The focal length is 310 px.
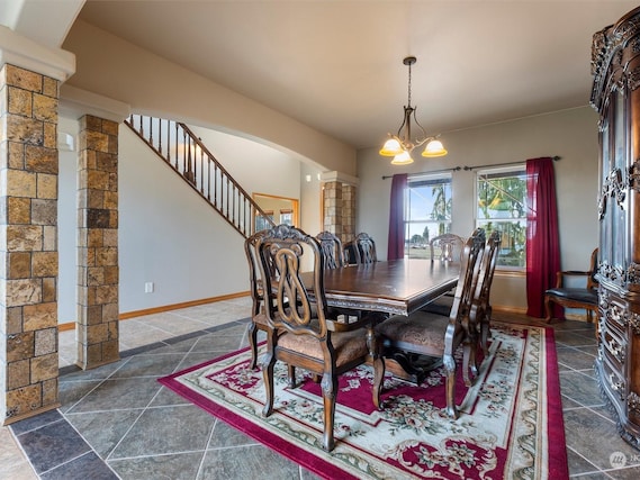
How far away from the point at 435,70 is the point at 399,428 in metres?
3.08

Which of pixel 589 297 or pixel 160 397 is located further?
pixel 589 297

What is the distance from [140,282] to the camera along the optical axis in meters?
4.23

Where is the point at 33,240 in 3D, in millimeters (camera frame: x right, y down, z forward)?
(-1689, -1, 1892)

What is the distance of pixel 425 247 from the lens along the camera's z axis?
5.09 m

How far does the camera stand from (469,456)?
4.68ft

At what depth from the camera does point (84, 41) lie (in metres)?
2.48

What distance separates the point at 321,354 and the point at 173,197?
3.90 m

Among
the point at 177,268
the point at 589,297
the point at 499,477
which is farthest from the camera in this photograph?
the point at 177,268

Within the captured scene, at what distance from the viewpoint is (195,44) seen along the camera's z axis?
8.85ft

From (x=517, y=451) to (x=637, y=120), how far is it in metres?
1.77

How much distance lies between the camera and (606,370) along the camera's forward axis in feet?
6.27

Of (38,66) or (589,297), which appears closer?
(38,66)

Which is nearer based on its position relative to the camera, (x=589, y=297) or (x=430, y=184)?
(x=589, y=297)

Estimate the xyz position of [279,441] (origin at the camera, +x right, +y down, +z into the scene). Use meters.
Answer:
(-0.20, 1.03, 1.58)

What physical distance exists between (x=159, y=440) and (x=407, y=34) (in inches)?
126

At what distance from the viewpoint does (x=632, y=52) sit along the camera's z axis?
154 cm

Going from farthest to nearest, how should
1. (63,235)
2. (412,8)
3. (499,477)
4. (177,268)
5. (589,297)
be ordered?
1. (177,268)
2. (63,235)
3. (589,297)
4. (412,8)
5. (499,477)

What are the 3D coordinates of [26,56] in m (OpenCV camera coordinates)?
(-1.66, -1.04, 1.82)

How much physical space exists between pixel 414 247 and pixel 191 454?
4382 mm

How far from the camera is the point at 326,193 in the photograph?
5413 millimetres

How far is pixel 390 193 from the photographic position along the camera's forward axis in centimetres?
526

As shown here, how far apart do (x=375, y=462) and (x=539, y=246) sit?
380 centimetres
